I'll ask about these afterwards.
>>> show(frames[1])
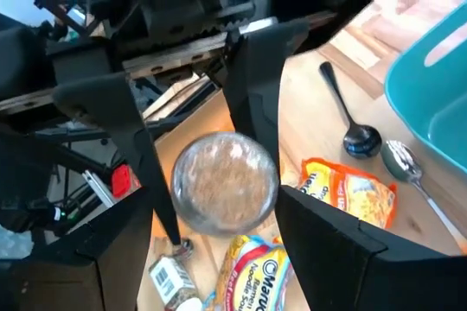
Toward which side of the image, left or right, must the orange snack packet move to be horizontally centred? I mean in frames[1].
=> Left.
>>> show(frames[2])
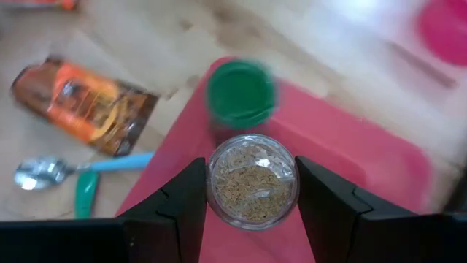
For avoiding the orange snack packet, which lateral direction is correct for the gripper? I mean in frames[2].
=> Right.
